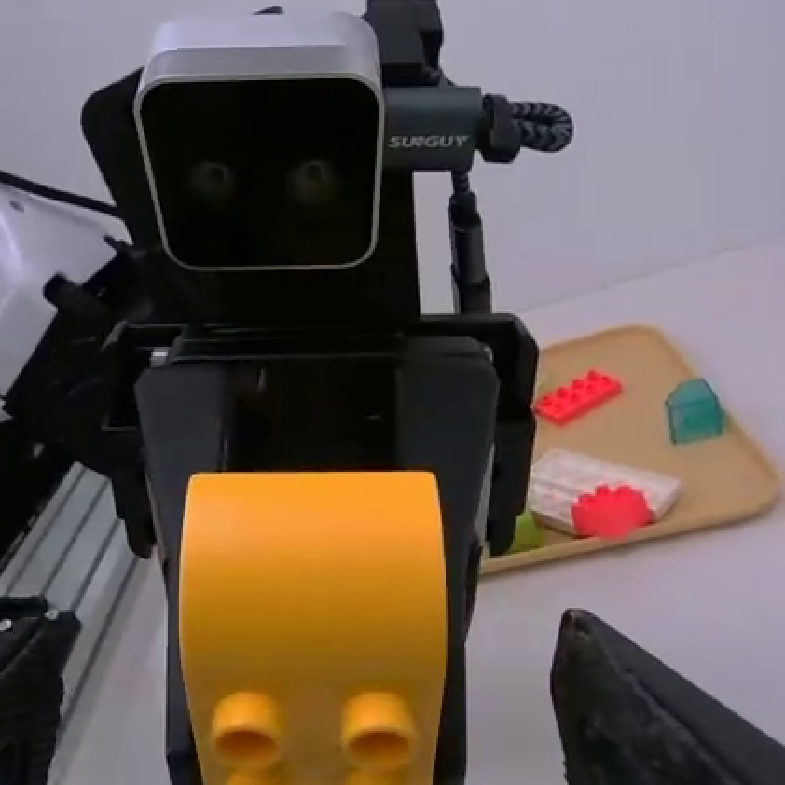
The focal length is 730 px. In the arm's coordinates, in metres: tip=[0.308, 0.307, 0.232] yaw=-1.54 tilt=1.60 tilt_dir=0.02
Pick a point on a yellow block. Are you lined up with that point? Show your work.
Yellow block: pixel (310, 569)
Where the gripper would land if it went straight down: below the image
Error right in the image ~ 0.007 m
Error up in the image ~ -0.003 m
Image right, in the arm's axes = (cos(yaw), sin(yaw)) = (cos(-1.54), sin(-1.54)) = (0.031, -1.000)
Image up, in the arm's axes = (-sin(yaw), cos(yaw)) = (1.000, 0.031)
Move = error right * image right + error up * image up = 0.007 * (0.031, -1.000) + (-0.003) * (1.000, 0.031) = (-0.003, -0.007) m
Target = tip + move = (0.308, 0.307) + (-0.003, -0.007) = (0.305, 0.300) m
Distance to move = sqrt((-0.003)**2 + (-0.007)**2) = 0.008 m
Lined up (within 0.02 m)? 0.008 < 0.02, so yes
